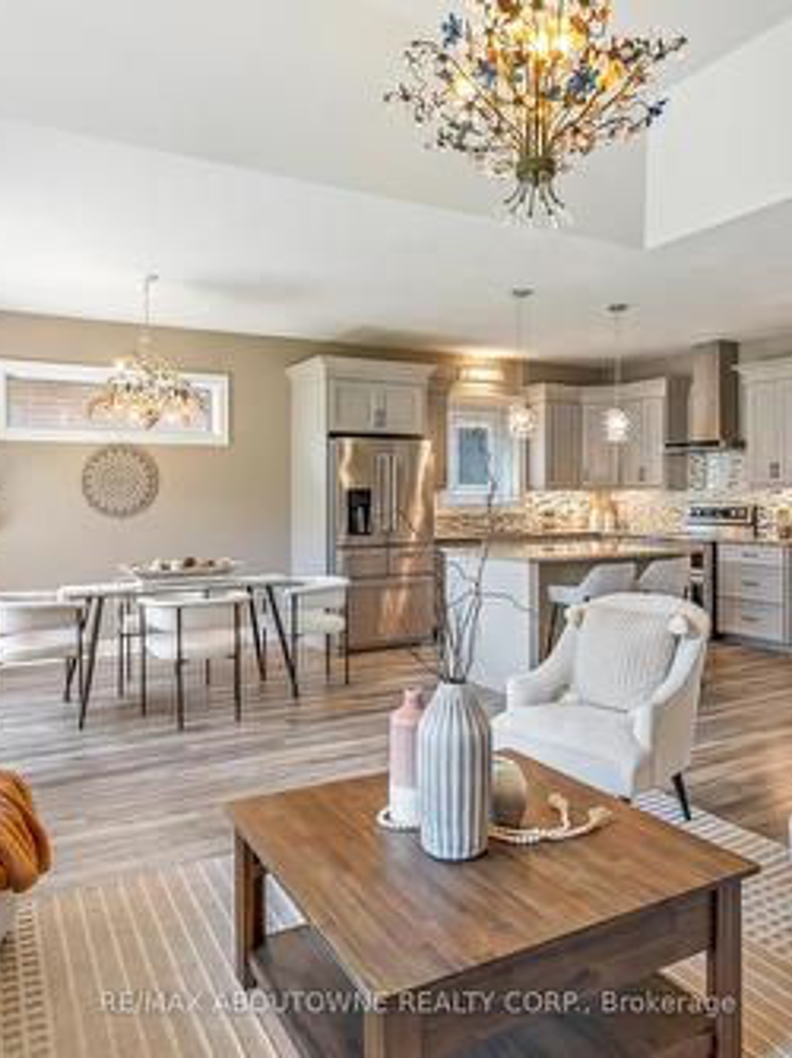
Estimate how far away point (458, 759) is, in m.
1.754
